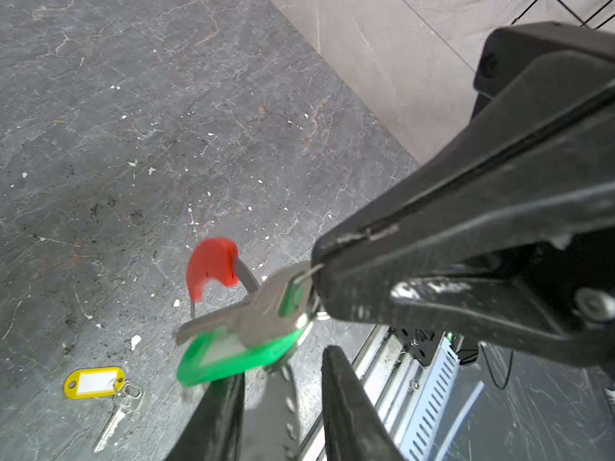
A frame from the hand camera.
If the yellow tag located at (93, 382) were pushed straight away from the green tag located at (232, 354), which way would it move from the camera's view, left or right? left
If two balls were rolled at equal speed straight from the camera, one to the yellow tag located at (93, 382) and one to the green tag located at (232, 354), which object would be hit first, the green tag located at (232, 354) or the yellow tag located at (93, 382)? the green tag
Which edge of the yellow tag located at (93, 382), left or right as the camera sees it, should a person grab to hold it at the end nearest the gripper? right
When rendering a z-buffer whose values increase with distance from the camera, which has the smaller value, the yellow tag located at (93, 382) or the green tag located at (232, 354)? the green tag
